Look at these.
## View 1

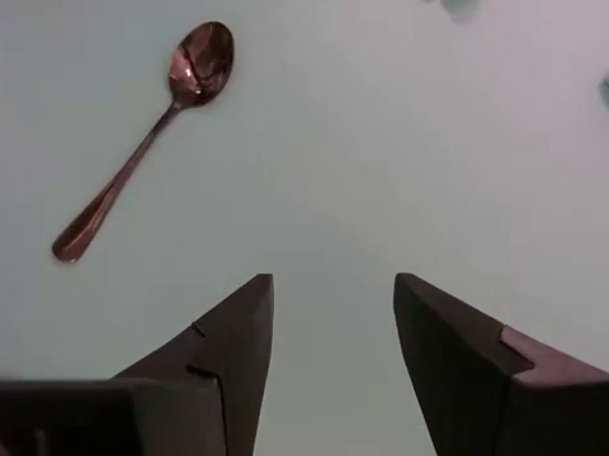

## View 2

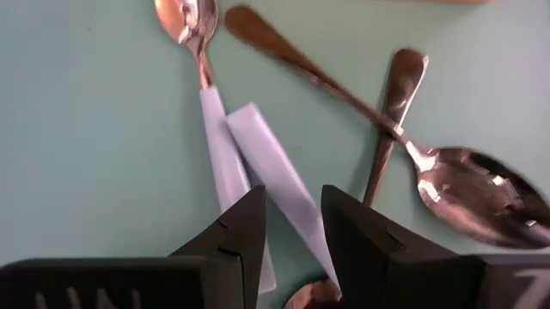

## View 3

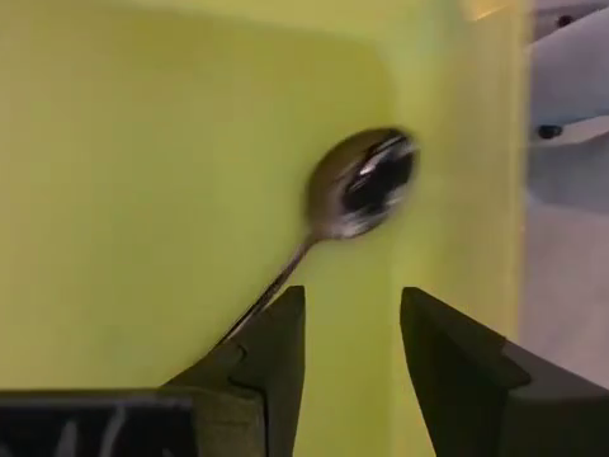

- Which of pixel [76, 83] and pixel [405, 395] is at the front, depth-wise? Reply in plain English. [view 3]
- Measured from the camera, the closer of pixel [76, 83] and pixel [405, 395] is pixel [76, 83].
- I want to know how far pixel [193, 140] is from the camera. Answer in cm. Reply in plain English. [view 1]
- The z-distance from the camera to pixel [193, 140] is 25.9 cm.
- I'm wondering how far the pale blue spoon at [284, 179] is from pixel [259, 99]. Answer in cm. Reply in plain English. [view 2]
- A string stretched from pixel [259, 99] to the pale blue spoon at [284, 179] would measure 4.5 cm.
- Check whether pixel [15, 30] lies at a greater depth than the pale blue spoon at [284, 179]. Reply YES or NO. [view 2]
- YES.
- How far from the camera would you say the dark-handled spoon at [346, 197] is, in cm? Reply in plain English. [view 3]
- The dark-handled spoon at [346, 197] has a depth from the camera of 16.4 cm.
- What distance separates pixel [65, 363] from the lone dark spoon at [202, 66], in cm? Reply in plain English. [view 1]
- A straight line from pixel [65, 363] to the lone dark spoon at [202, 66] would be 19.4 cm long.
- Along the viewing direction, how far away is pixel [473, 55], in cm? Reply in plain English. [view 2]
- The image puts pixel [473, 55] at a depth of 15.3 cm.
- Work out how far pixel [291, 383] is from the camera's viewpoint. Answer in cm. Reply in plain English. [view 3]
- By my estimate, pixel [291, 383] is 7.8 cm from the camera.
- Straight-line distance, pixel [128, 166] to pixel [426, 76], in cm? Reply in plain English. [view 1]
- Between pixel [128, 166] and pixel [426, 76], the distance is 20.8 cm.
